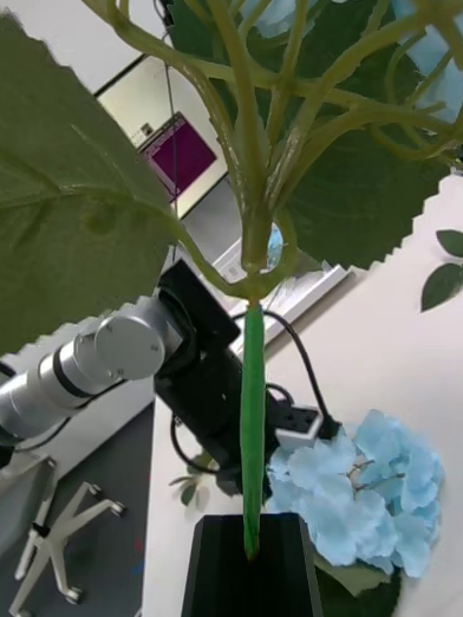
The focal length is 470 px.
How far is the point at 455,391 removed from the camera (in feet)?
1.555

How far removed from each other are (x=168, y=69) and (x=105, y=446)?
2246 millimetres

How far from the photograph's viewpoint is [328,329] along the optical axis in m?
0.722

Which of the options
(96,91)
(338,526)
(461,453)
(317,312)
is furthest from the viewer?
(96,91)

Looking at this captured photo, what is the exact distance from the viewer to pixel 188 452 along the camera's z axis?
0.769 m

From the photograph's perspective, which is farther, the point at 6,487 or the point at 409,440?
the point at 6,487

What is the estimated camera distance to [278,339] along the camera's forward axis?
809 mm

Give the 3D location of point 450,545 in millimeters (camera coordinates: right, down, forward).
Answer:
(178, 193, 375)

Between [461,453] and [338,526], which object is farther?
[461,453]

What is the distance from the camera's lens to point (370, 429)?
0.438 meters

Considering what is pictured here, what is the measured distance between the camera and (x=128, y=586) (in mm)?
1894

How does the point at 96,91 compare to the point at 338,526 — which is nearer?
the point at 338,526

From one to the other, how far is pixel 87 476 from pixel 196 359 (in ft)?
9.134

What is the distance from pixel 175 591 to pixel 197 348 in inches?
13.06

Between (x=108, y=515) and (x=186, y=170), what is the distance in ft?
5.791

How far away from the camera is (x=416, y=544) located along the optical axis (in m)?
0.383

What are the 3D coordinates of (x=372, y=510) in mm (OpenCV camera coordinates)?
(116, 166, 381)

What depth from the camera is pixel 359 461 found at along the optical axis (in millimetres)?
431

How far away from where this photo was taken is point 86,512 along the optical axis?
2322 mm

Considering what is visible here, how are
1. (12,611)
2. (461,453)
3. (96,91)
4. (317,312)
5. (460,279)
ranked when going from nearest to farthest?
1. (461,453)
2. (460,279)
3. (317,312)
4. (96,91)
5. (12,611)

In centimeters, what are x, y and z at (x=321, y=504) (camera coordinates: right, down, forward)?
(7.4, 16.1, 38.2)

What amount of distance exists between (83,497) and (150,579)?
222.5 cm

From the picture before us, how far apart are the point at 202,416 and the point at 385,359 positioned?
26.2 centimetres
